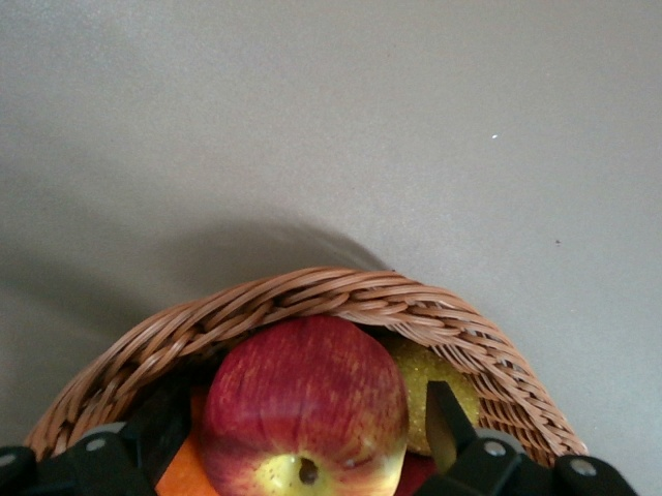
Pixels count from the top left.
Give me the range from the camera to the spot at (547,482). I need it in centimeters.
9.9 cm or so.
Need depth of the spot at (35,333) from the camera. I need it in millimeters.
Estimated at 188 mm.
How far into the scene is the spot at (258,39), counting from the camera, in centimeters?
The depth is 17.9 cm.
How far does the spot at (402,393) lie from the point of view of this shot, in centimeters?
It's roughly 13.8 cm from the lens.
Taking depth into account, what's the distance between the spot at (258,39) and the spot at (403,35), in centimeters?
Around 7.0 cm, point to point.
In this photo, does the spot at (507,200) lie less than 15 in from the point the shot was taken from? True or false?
True
